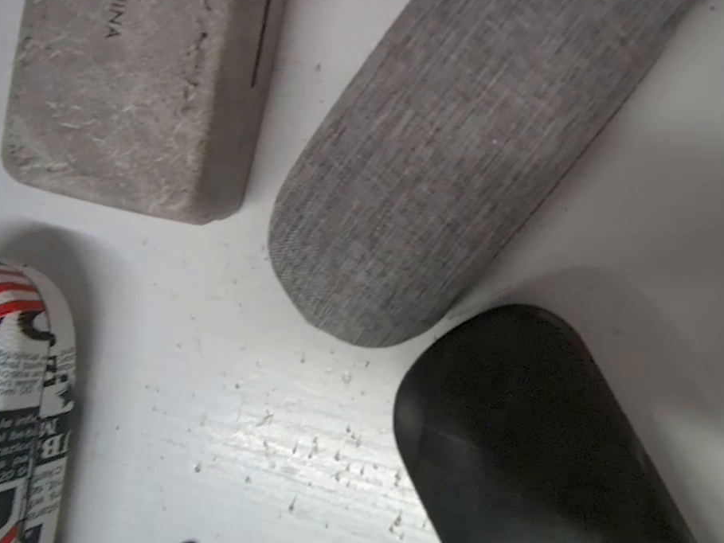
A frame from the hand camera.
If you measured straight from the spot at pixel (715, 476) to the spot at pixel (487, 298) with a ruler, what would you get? around 8.7 cm
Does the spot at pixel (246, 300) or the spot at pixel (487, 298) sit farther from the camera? the spot at pixel (246, 300)
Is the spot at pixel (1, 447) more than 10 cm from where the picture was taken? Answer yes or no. yes
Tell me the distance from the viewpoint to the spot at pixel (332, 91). around 18.5 cm
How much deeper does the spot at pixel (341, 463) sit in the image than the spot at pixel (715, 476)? around 4.1 cm
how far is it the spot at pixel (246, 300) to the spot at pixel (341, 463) around 6.2 cm
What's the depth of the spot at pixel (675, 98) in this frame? around 14.8 cm
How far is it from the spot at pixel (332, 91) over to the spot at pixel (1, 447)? around 14.6 cm
